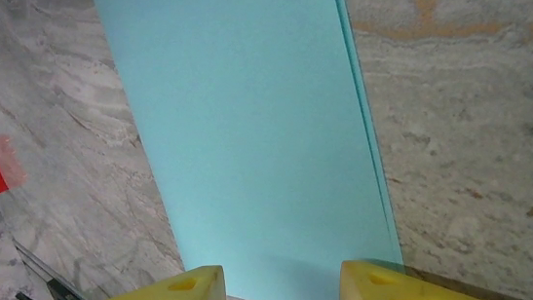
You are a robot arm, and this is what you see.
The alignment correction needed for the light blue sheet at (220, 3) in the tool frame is 1.6 cm to the left and 6.2 cm up.
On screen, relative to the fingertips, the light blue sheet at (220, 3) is higher.
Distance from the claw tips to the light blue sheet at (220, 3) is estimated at 7.2 cm.
